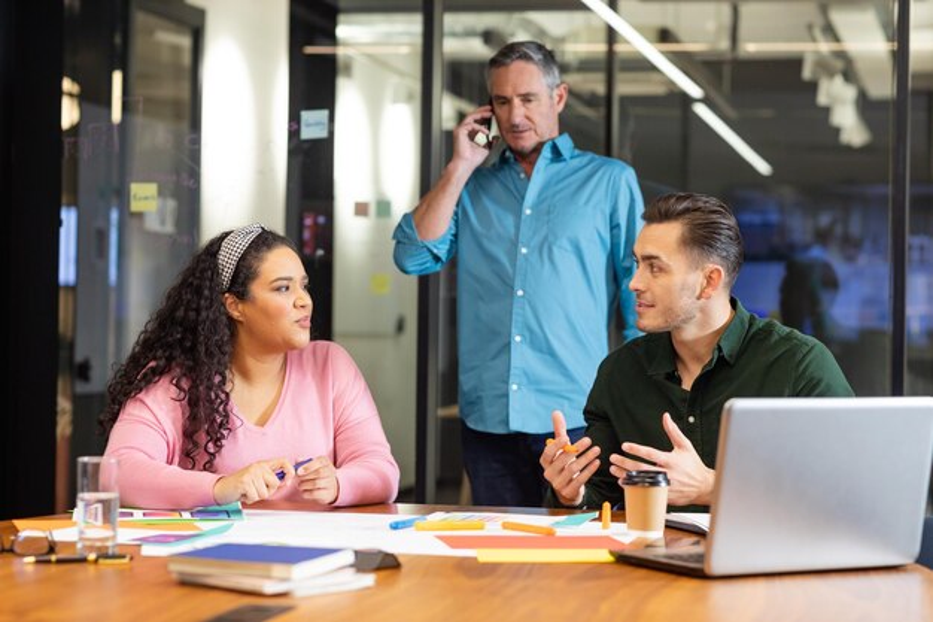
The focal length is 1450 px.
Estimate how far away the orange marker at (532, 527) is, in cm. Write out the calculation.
Edge pixels: (501, 524), (555, 532)
Physical size parallel to the image plane ~ 9.7 cm
Size in the image = sqrt((555 - 501)**2 + (532 - 524)**2) = 55 px
Distance = focal length * physical size / size in the image = 1450 * 9.7 / 55 = 255.7 cm
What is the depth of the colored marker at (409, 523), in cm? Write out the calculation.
Edge pixels: (388, 525), (425, 518)
Physical size parallel to the image plane ~ 6.8 cm
Size in the image = sqrt((425 - 388)**2 + (525 - 518)**2) = 38 px
Distance = focal length * physical size / size in the image = 1450 * 6.8 / 38 = 259.5 cm
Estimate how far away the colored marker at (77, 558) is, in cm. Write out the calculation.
Edge pixels: (23, 559), (131, 558)
Physical size parallel to the image plane ~ 16.8 cm
Size in the image = sqrt((131 - 23)**2 + (559 - 558)**2) = 108 px
Distance = focal length * physical size / size in the image = 1450 * 16.8 / 108 = 225.6 cm
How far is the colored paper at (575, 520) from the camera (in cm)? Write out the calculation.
Edge pixels: (552, 524), (598, 516)
Physical size parallel to the image plane ~ 8.8 cm
Size in the image = sqrt((598 - 552)**2 + (524 - 516)**2) = 47 px
Distance = focal length * physical size / size in the image = 1450 * 8.8 / 47 = 271.5 cm
